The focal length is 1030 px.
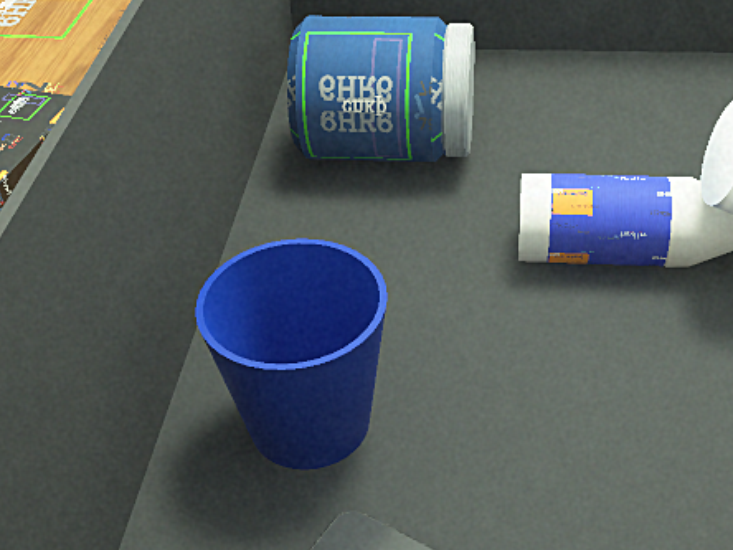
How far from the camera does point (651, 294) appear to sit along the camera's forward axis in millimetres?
528

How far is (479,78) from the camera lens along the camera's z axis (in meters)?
0.696

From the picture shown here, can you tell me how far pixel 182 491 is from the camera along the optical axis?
0.453m

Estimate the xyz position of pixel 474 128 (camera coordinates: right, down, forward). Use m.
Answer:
(0.068, -0.093, 0.652)

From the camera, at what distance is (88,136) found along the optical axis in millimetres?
388

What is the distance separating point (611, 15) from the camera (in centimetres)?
69.6

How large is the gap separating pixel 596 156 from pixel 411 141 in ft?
0.390

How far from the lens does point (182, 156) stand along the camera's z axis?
49.9 centimetres

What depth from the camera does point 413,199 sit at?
1.971 feet

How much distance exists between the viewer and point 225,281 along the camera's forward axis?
446 mm

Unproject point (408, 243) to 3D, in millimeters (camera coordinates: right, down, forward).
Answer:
(23, -17, 571)

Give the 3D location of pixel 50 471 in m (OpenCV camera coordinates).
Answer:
(-0.112, 0.069, 0.364)

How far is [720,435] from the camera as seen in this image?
45.7 centimetres
